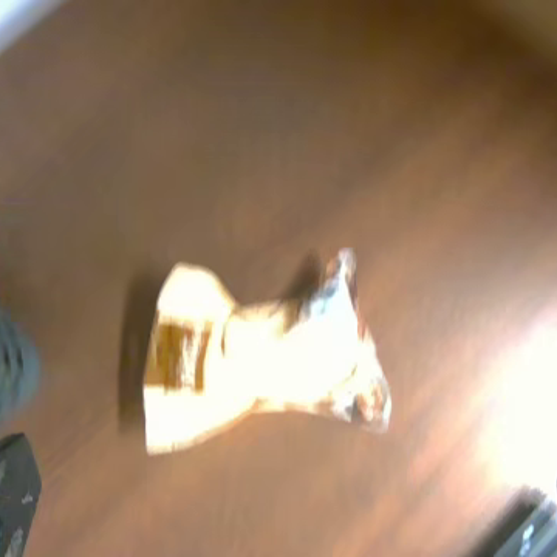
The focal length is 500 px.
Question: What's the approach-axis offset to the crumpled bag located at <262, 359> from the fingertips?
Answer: Along the gripper's pointing direction, the crumpled bag located at <262, 359> lies ahead of the fingertips by 30.9 centimetres.

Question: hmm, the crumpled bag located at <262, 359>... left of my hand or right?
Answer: With the gripper as reference, the crumpled bag located at <262, 359> sits to the left.

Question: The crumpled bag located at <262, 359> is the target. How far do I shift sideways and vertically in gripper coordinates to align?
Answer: The in-plane displacement from the gripper axis to the crumpled bag located at <262, 359> amounts to 3.9 centimetres left and 18.5 centimetres down.

